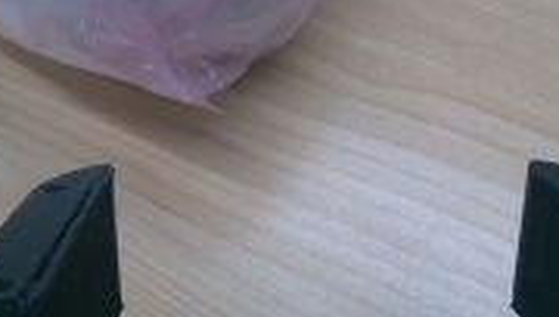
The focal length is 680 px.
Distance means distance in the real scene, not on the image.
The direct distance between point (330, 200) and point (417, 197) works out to 24 mm.
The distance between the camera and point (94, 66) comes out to 173 mm.
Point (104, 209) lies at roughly 93 mm from the camera.
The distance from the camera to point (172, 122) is 200 mm.
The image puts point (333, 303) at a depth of 169 mm.
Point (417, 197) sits 185 mm from the camera.
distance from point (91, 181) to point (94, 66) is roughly 85 mm
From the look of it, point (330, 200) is 185 mm from the camera.
